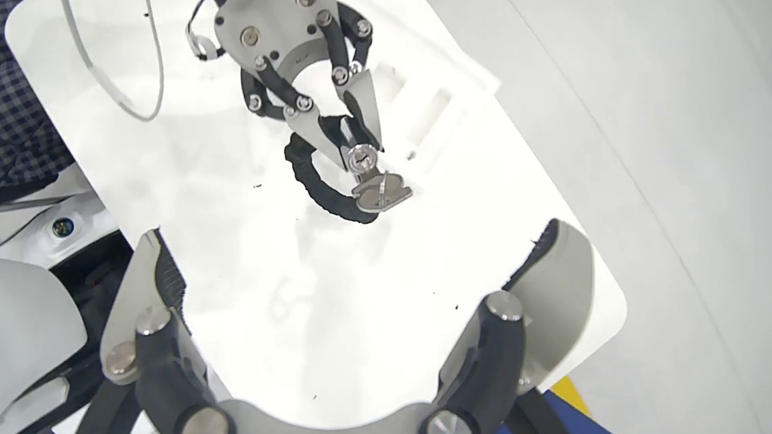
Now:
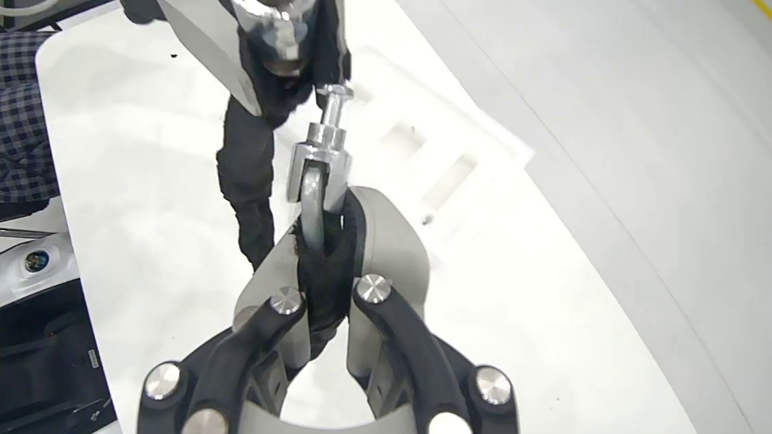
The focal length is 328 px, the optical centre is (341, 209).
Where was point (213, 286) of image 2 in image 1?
[242, 231]
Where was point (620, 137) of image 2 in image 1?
[595, 24]
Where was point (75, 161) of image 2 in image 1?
[86, 140]
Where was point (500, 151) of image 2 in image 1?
[472, 83]
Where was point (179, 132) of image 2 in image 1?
[176, 98]
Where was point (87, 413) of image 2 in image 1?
hidden
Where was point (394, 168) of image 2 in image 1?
[379, 111]
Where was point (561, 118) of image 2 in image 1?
[537, 7]
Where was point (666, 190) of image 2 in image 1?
[634, 76]
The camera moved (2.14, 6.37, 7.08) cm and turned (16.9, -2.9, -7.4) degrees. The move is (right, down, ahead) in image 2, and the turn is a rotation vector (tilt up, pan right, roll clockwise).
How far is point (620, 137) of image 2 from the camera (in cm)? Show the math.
Same point in image 1: (595, 24)
Lens distortion: too large to triangulate
Depth by eye ~ 122.9 cm
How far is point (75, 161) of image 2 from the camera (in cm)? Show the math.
Same point in image 1: (86, 140)
Lens distortion: too large to triangulate
Depth by eye ~ 45.1 cm
